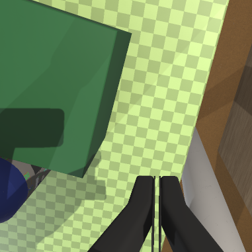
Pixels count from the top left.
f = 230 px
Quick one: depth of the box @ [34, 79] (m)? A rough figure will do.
0.20
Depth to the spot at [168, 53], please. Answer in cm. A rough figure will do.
27
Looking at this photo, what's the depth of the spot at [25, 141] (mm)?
219
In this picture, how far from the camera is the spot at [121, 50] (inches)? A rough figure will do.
9
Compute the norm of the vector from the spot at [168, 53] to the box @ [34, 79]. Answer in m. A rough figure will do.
0.15
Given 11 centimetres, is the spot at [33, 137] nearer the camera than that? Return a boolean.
false
